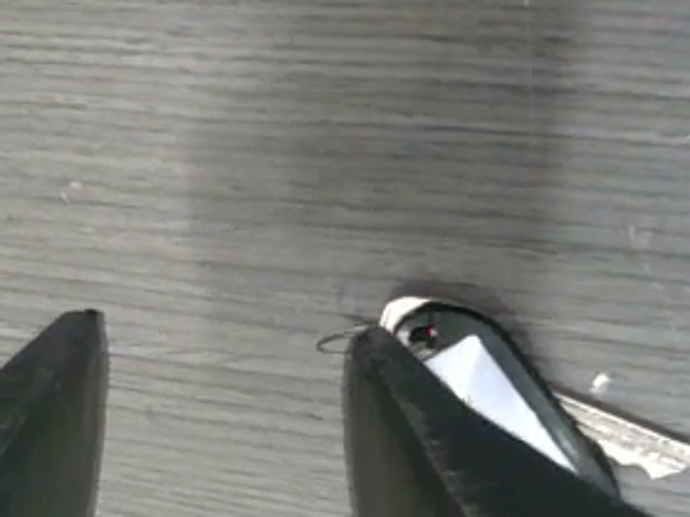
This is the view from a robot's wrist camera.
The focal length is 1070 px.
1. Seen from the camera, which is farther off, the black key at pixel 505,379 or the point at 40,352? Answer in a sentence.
In this photo, of the black key at pixel 505,379 and the point at 40,352, the more distant one is the black key at pixel 505,379.
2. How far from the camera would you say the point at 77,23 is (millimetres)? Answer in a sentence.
The range from the camera to the point at 77,23 is 172 mm.
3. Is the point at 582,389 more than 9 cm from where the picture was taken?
Yes
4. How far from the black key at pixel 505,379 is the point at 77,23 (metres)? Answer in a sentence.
Going straight from the point at 77,23 to the black key at pixel 505,379 covers 0.090 m.
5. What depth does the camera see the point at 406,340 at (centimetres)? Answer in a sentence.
Seen from the camera, the point at 406,340 lies at a depth of 17.5 cm.
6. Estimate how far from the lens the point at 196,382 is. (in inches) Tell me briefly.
The point at 196,382 sits 7.6 in from the camera.
